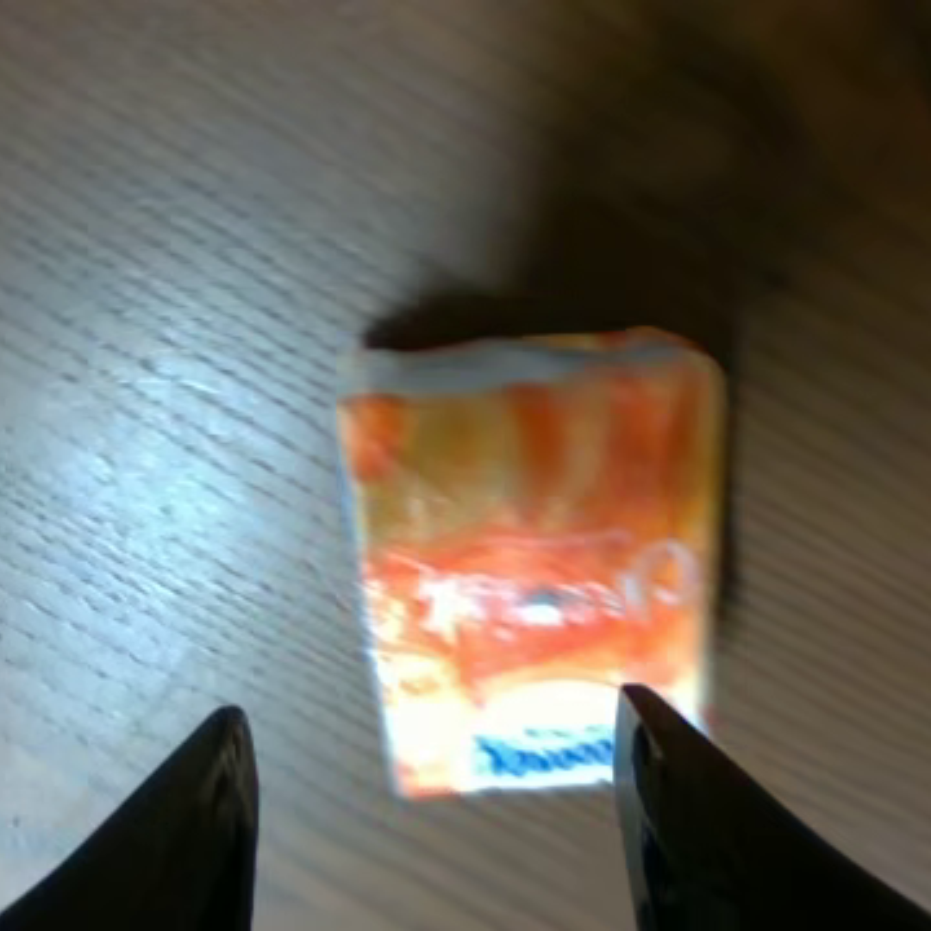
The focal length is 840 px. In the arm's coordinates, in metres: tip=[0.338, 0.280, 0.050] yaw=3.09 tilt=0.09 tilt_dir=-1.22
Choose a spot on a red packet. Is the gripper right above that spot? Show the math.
Red packet: at (531, 443)
Where the gripper would land: (418, 628)
Offset right in the picture ~ 0.015 m
Offset up in the picture ~ 0.028 m
Picture right, in the arm's axes = (cos(yaw), sin(yaw)) = (cos(3.09), sin(3.09)) = (-0.999, 0.052)
Picture up, in the arm's axes = (-sin(yaw), cos(yaw)) = (-0.052, -0.999)
Move = offset right * picture right + offset up * picture up = 0.015 * (-0.999, 0.052) + 0.028 * (-0.052, -0.999) = (-0.016, -0.027) m
New position = tip + move = (0.338, 0.280) + (-0.016, -0.027) = (0.322, 0.253) m
Length of the move = sqrt((-0.016)**2 + (-0.027)**2) = 0.031 m
Lined up (within 0.02 m)? 0.031 >= 0.02, so no
